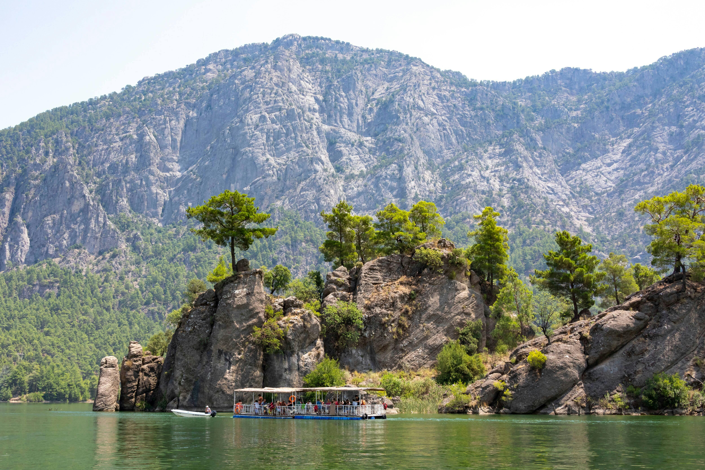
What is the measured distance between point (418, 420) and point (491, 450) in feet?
86.8

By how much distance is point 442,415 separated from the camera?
217ft

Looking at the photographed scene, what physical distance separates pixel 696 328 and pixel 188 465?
185 ft

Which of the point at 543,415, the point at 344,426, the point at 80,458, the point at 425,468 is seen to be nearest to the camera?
the point at 425,468

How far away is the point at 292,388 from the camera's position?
74.9 metres

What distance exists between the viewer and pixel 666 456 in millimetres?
31219

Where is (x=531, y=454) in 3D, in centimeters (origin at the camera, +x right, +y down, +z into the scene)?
(956, 1171, 3241)

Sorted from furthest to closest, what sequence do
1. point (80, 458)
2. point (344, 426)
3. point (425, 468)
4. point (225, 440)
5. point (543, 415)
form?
1. point (543, 415)
2. point (344, 426)
3. point (225, 440)
4. point (80, 458)
5. point (425, 468)

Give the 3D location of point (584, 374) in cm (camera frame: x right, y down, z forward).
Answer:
(2495, 1500, 6550)

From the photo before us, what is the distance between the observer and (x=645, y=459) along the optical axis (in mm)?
30391

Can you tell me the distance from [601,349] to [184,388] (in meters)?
51.3

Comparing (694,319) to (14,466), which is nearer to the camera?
(14,466)

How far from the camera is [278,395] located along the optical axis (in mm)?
74938

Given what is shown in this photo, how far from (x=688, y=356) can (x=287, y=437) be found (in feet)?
146

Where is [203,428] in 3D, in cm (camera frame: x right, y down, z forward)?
(-1277, 1659, 5216)

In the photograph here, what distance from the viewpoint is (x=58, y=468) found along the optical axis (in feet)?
96.3

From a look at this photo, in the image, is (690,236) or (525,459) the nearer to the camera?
(525,459)

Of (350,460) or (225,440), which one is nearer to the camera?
(350,460)

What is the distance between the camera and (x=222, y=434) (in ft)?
152

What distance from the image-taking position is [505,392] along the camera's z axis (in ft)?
218

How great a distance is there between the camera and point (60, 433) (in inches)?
2007

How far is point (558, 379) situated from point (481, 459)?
3766cm

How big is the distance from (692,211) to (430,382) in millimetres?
39892
